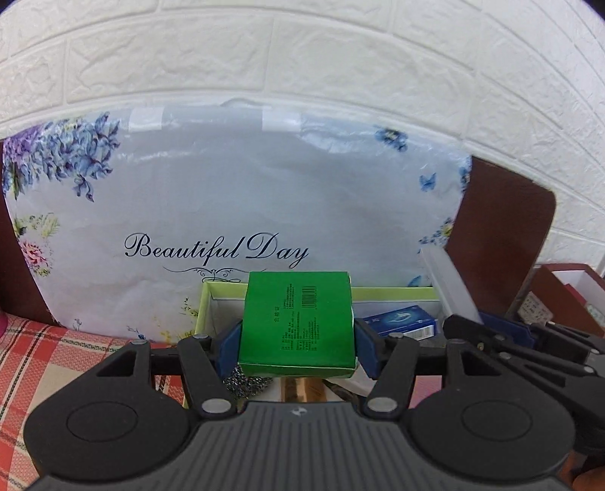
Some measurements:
Not the length, the width: how wide is the green carton at (x=298, y=325), in cm? Tell me briefly. Answer: 5.6 centimeters wide.
Which is the more faraway one, the blue packet at (x=402, y=320) or the green carton at (x=298, y=325)? Answer in a sentence. Answer: My answer is the blue packet.
please estimate depth for the open lime-green box at (x=392, y=292)
I need it in cm. Answer in a sentence. Answer: The open lime-green box at (x=392, y=292) sits about 28.4 centimeters away.
